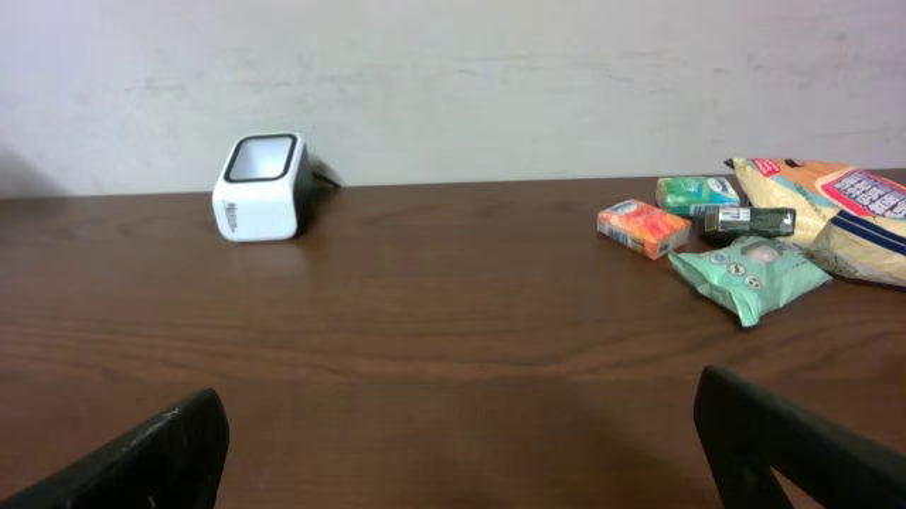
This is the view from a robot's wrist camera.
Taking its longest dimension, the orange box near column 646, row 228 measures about 7.8 cm.
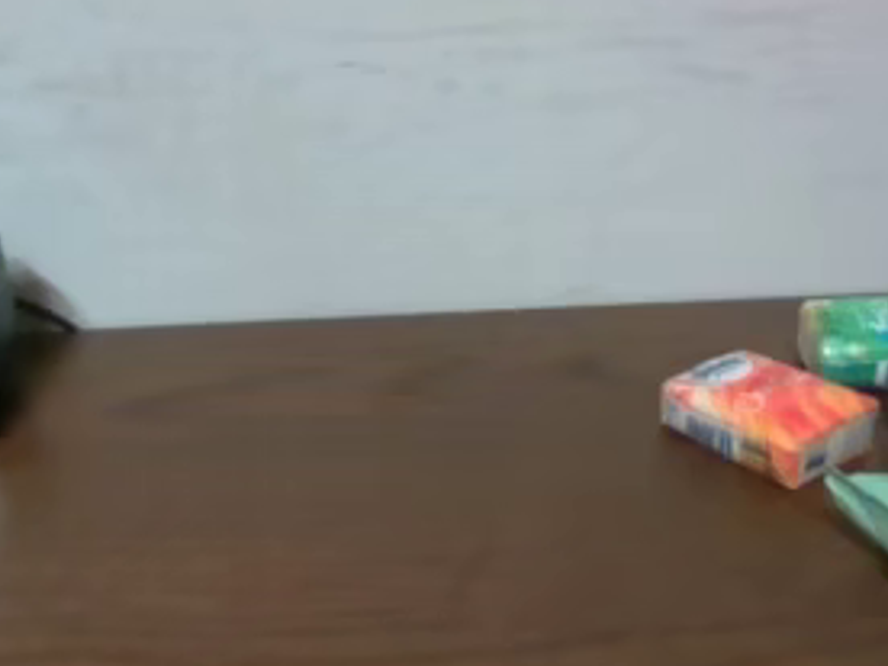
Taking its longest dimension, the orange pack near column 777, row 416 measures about 8.1 cm.
